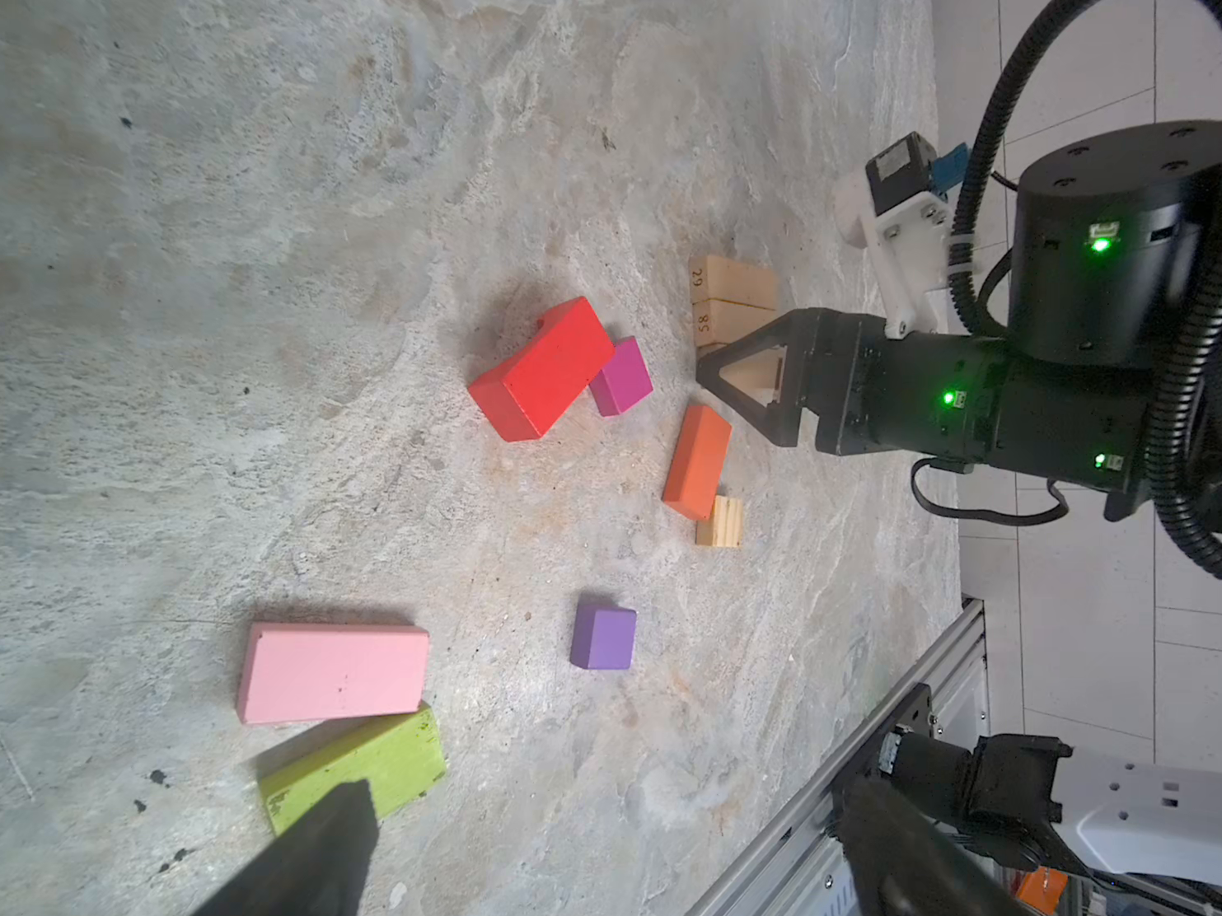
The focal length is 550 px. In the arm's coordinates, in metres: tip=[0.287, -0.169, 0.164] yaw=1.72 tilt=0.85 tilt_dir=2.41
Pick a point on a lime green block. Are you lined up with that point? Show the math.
Lime green block: at (387, 754)
Spot straight below the gripper: (345, 657)
Error right in the picture ≈ 0.016 m
Error up in the picture ≈ -0.037 m
Picture right, in the arm's axes = (cos(yaw), sin(yaw)) = (cos(1.72), sin(1.72)) = (-0.149, 0.989)
Picture up, in the arm's axes = (-sin(yaw), cos(yaw)) = (-0.989, -0.149)
Move = error right × picture right + error up × picture up = 0.016 × (-0.149, 0.989) + (-0.037) × (-0.989, -0.149) = (0.034, 0.021) m
Goal = tip + move = (0.287, -0.169) + (0.034, 0.021) = (0.321, -0.148) m
Length of the move = √(0.034² + 0.021²) = 0.040 m
Lined up (within 0.02 m)? 0.040 ≥ 0.02, so no
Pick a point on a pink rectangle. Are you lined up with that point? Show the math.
Pink rectangle: at (316, 671)
Spot straight below the gripper: (345, 657)
Error right in the picture ≈ -0.009 m
Error up in the picture ≈ -0.003 m
Picture right, in the arm's axes = (cos(yaw), sin(yaw)) = (cos(1.72), sin(1.72)) = (-0.149, 0.989)
Picture up, in the arm's axes = (-sin(yaw), cos(yaw)) = (-0.989, -0.149)
Move = error right × picture right + error up × picture up = -0.009 × (-0.149, 0.989) + (-0.003) × (-0.989, -0.149) = (0.004, -0.008) m
Goal = tip + move = (0.287, -0.169) + (0.004, -0.008) = (0.291, -0.177) m
Length of the move = √(0.004² + (-0.008)²) = 0.009 m
Lined up (within 0.02 m)? 0.009 < 0.02, so yes
